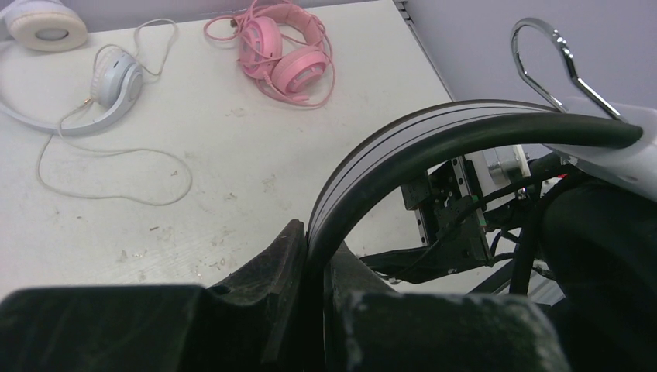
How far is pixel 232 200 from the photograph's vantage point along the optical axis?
554 mm

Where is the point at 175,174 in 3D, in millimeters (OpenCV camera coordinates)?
(-242, -24, 534)

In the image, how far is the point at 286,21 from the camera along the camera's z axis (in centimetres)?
69.0

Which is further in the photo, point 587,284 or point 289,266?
point 587,284

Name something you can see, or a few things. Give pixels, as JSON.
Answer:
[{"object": "pink corded headset", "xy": [282, 54]}]

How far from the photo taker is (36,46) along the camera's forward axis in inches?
19.66

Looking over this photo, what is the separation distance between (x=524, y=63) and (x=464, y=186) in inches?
22.83

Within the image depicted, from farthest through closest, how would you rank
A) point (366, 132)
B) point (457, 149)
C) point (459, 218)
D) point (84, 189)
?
point (366, 132) → point (84, 189) → point (459, 218) → point (457, 149)

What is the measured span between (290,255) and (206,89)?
0.575 metres

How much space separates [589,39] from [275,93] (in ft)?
1.942

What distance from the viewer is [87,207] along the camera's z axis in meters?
0.475

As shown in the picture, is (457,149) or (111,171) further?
(111,171)

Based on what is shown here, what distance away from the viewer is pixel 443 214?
32.1cm

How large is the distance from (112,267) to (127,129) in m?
0.216

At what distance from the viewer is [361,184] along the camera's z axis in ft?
0.295

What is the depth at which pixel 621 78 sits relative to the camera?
1.940 feet

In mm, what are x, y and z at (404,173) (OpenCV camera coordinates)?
(20, -4, 86)

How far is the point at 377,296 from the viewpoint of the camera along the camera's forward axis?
0.034 metres
